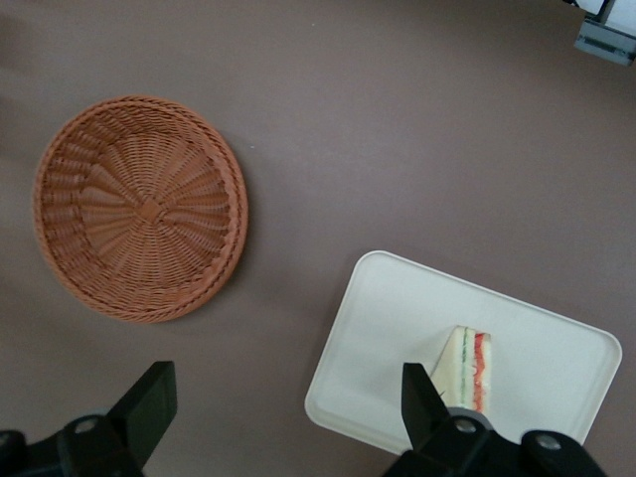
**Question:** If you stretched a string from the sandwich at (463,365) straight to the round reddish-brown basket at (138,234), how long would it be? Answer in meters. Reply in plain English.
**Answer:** The distance separating the sandwich at (463,365) and the round reddish-brown basket at (138,234) is roughly 0.48 m.

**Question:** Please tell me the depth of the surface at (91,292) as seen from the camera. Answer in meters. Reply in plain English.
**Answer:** Relative to the camera, the surface at (91,292) sits at a depth of 0.52 m.

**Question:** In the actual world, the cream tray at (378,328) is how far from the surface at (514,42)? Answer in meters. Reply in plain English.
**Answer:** Measured in 3D, the distance from the cream tray at (378,328) to the surface at (514,42) is 0.42 m.

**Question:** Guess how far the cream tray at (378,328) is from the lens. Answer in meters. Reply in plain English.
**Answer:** The cream tray at (378,328) has a depth from the camera of 0.54 m.

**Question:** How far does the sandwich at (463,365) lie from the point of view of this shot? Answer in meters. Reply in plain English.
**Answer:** The distance between the lens and the sandwich at (463,365) is 0.50 m.

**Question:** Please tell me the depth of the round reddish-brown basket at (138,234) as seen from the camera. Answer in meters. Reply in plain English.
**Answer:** Measured from the camera, the round reddish-brown basket at (138,234) is 0.54 m away.

